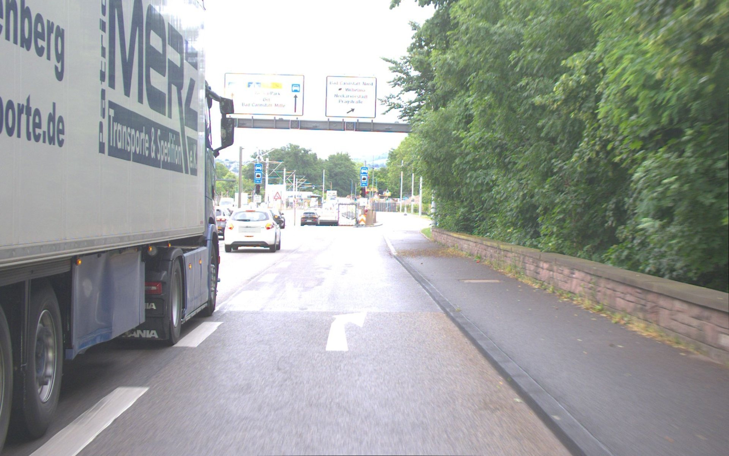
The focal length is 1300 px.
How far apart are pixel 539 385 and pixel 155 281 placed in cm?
412

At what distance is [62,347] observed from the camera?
8732 mm

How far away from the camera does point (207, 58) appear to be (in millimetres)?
15291

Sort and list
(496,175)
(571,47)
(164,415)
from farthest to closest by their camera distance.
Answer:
(496,175), (571,47), (164,415)

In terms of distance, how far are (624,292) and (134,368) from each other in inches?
285

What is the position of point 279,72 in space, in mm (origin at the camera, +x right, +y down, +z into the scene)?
(-4258, -7687, 66886)

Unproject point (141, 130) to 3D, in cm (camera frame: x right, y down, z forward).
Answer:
(-186, -78, 1100)

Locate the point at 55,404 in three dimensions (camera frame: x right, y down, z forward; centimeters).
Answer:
(-232, 137, 986)

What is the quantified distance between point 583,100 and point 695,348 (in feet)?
27.2

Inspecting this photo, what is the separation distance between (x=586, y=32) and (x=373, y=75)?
43.4 m

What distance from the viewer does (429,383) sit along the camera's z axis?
11258mm

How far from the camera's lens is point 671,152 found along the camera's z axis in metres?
16.1

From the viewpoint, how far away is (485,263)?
31341mm

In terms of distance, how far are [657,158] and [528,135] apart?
1038 centimetres

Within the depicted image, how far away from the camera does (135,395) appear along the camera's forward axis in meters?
10.3

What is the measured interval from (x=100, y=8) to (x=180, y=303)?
16.5 ft

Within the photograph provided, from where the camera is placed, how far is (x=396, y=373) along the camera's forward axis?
11897 millimetres

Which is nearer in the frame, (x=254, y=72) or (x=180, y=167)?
(x=180, y=167)

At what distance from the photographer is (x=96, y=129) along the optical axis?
357 inches

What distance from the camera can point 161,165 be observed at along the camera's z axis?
11.9m

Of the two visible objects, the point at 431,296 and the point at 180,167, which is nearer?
the point at 180,167

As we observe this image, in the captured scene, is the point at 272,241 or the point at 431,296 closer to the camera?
the point at 431,296

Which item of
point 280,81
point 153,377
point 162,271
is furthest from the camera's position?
point 280,81
